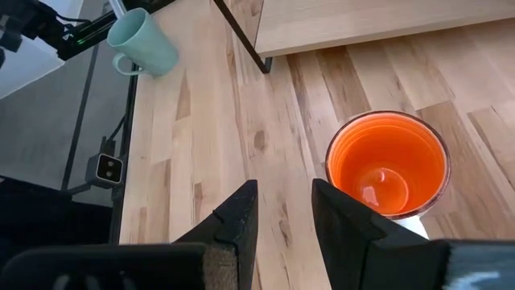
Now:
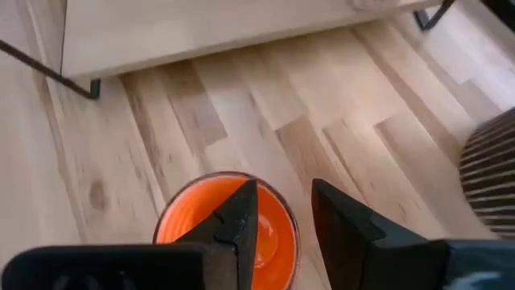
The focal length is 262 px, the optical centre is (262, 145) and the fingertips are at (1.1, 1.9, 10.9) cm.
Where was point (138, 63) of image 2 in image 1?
[309, 45]
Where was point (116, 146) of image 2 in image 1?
[278, 108]
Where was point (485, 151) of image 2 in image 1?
out of view
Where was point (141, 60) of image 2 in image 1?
[313, 43]
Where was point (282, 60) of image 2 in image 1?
[430, 50]
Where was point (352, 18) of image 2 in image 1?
out of view
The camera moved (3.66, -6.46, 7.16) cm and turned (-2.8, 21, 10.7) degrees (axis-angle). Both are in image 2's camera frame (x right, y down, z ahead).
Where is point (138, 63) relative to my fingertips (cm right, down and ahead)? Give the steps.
In image 1: (309, 45)
Lens distortion: small
Corrected for the turn = (309, 45) rotated by (2.8, -21, -10.7) degrees = (191, 30)
Parallax in x = 191 - 138 = 53 px
Pixels from centre = 191 - 262 = -71 px
Depth = (focal length * move right - pixels from centre * move ahead) / parallax = (262 * 3.66 - (-71) * 7.16) / 53 = (958.92 - (-508.36)) / 53 = 1467.28 / 53 = 27.7 cm
Right of the camera ~ -13.3 cm
Down from the camera ~ -8.8 cm
From the fingertips = (right, down, depth) - fingertips = (-13.3, -8.8, 27.7) - (1.1, 1.9, 10.9) = (-14.4, -10.7, 16.8) cm
Between the fingers? no
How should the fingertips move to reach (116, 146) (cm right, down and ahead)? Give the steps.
In image 1: (278, 108)
Lens distortion: small
Corrected for the turn = (278, 108) rotated by (2.8, -21, -10.7) degrees = (171, 99)
Parallax in x = 171 - 116 = 55 px
Pixels from centre = 171 - 262 = -91 px
Depth = (focal length * move right - pixels from centre * move ahead) / parallax = (262 * 3.66 - (-91) * 7.16) / 55 = (958.92 - (-651.56)) / 55 = 1610.48 / 55 = 29.3 cm
Right of the camera ~ -16.5 cm
Down from the camera ~ 0.1 cm
From the fingertips = (right, down, depth) - fingertips = (-16.5, 0.1, 29.3) - (1.1, 1.9, 10.9) = (-17.6, -1.8, 18.4) cm
Between the fingers? no
